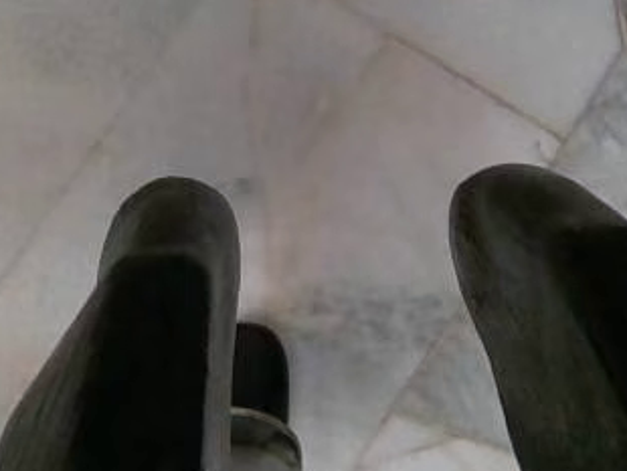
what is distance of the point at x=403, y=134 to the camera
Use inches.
26.3
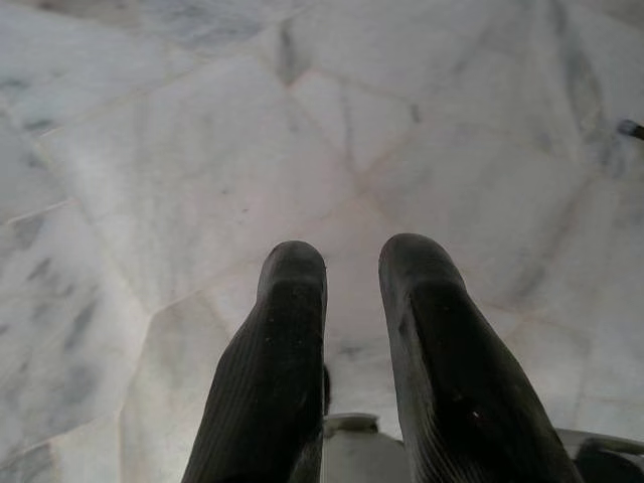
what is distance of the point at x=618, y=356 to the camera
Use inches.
30.6
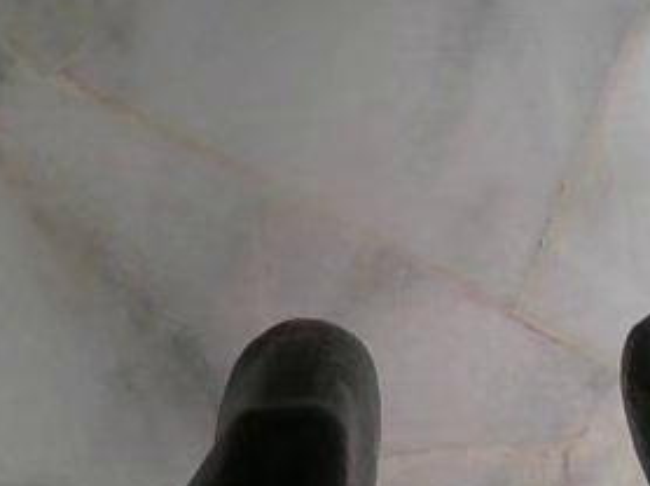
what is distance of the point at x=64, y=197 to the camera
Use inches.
27.9
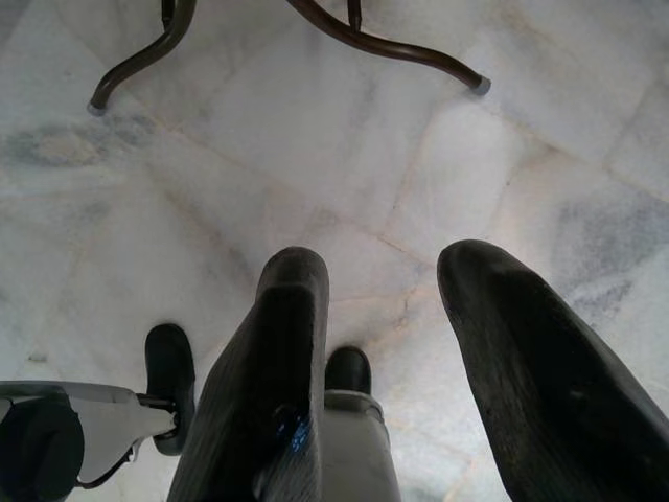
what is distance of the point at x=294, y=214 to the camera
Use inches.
26.2
